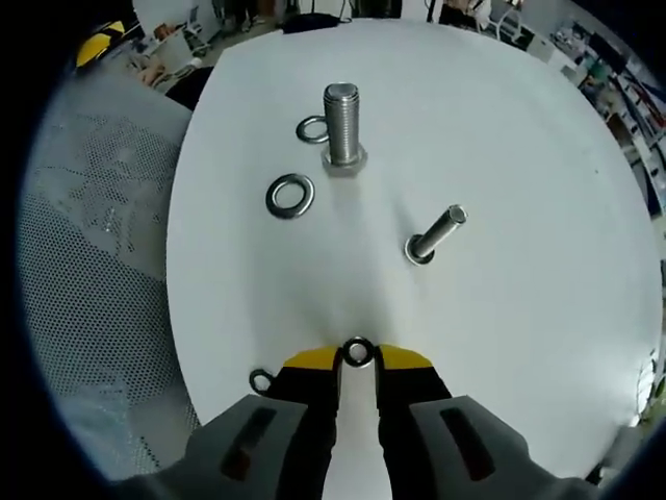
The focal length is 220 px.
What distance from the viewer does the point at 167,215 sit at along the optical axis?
17.1 cm

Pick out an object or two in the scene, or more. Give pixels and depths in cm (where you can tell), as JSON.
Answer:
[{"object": "thinner stud", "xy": [435, 234], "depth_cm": 9.6}, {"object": "mesh chair", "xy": [94, 260]}, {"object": "large threaded stud", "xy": [341, 123], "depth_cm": 10.9}, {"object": "white table", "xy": [500, 125], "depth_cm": 17.4}, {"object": "small washer", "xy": [358, 352], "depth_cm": 12.3}]

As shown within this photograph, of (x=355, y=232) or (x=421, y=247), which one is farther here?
(x=355, y=232)

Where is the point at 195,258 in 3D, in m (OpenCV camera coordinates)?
(-0.119, 0.006, 0.142)

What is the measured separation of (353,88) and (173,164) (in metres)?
0.234

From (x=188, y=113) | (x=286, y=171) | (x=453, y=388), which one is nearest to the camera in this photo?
(x=453, y=388)

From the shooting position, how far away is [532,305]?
0.411 ft

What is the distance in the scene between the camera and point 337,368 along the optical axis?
85mm

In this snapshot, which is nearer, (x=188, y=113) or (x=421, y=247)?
(x=421, y=247)

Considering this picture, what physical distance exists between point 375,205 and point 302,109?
12.5 centimetres

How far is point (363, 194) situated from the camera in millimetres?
150

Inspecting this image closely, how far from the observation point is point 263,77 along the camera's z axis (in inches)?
8.01

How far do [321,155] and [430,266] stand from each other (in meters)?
0.115

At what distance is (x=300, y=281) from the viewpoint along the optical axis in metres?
0.136

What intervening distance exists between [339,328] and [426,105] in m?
0.216

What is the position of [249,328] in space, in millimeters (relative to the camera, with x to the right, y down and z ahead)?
(-65, 51, 128)

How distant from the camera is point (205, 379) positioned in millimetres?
117

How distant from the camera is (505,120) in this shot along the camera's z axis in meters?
0.177
